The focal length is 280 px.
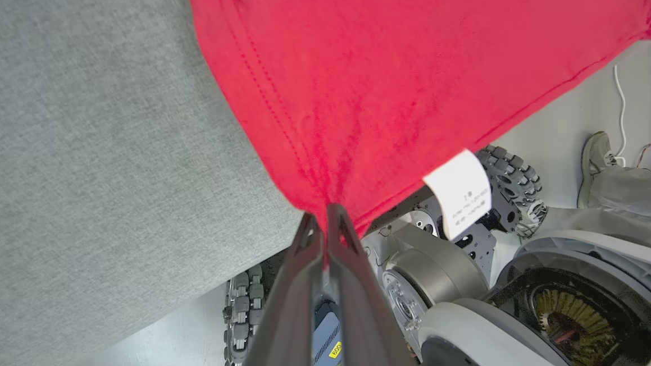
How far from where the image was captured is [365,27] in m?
0.136

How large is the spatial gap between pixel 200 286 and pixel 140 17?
13.6 cm

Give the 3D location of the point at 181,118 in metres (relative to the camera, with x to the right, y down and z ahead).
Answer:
(-0.068, -0.031, 0.127)

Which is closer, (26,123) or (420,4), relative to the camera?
(26,123)

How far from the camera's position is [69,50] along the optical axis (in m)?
0.106

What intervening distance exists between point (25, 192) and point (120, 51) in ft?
0.250

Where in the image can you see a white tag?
(459, 192)

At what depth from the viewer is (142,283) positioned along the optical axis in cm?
14.2

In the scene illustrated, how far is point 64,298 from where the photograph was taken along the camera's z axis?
130 mm

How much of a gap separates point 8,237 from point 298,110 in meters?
0.146

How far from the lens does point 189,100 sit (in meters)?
0.126

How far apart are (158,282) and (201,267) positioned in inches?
0.89

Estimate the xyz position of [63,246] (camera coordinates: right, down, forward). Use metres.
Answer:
(-0.124, 0.030, 0.125)

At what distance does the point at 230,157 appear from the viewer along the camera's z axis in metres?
0.140

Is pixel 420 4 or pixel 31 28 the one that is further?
pixel 420 4

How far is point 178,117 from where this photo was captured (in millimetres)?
127

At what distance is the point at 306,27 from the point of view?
0.405 ft
